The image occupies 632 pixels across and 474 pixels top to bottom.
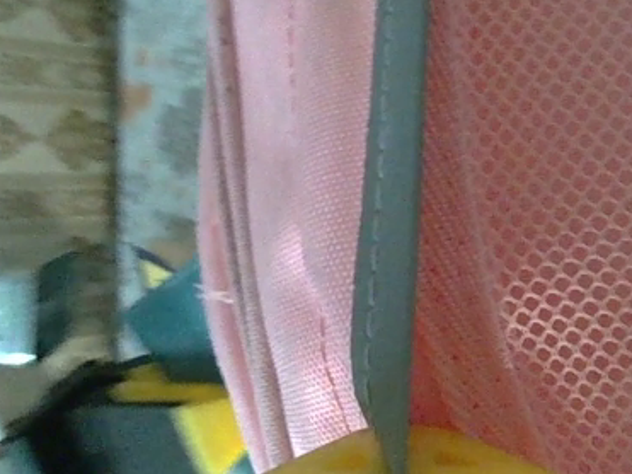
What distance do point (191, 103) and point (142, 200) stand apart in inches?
5.44

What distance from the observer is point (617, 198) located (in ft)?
0.324

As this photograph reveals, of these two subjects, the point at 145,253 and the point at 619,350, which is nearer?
the point at 619,350

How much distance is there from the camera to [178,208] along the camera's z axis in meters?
0.630

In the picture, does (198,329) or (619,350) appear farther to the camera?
(198,329)

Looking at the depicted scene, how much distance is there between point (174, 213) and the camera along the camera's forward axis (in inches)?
25.06

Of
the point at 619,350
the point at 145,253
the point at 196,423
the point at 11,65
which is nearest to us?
the point at 619,350

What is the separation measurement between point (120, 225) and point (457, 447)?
69.6 centimetres

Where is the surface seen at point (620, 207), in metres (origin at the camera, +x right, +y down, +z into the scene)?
(0.047, -0.005, 0.098)

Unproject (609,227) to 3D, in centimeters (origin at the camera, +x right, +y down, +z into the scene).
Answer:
(4.5, -0.1, 9.9)

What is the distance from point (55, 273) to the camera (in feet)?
0.968

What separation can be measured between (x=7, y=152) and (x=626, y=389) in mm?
740

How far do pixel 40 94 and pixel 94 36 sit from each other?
0.090m

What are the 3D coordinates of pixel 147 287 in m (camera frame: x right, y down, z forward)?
(-0.151, 0.045, 0.626)

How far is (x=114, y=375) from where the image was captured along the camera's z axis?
30.1 cm

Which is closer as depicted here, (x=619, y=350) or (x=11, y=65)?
(x=619, y=350)

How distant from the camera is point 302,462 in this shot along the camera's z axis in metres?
0.081

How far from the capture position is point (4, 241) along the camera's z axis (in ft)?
2.435

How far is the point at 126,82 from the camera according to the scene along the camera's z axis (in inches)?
27.80

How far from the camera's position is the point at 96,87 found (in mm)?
775

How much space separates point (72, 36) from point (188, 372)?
0.580 metres

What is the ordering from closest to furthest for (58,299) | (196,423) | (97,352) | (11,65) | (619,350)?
(619,350) < (196,423) < (58,299) < (11,65) < (97,352)

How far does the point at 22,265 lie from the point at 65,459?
79 mm
